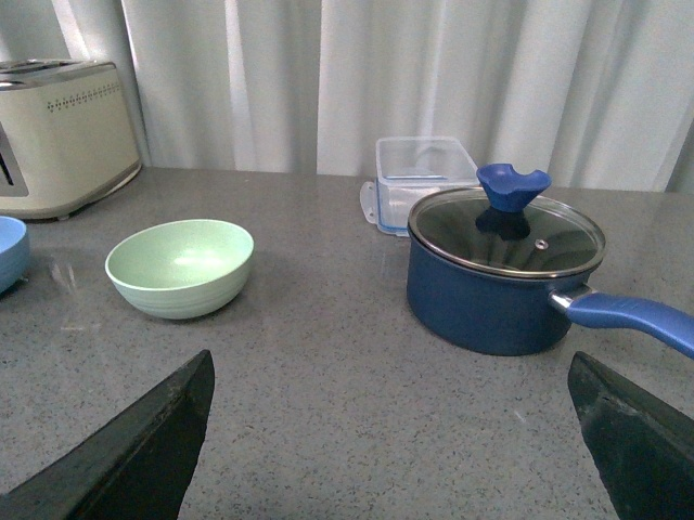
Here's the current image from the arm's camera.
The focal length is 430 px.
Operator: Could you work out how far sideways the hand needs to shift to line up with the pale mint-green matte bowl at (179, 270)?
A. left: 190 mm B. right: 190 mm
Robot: A. left: 190 mm
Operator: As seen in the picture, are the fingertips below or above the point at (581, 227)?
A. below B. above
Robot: A. below
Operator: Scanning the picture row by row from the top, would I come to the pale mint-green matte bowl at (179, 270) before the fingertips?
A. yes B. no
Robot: A. yes
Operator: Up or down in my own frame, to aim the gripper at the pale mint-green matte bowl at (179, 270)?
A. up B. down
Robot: B. down
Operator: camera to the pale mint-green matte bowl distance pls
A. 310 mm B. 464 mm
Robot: B. 464 mm
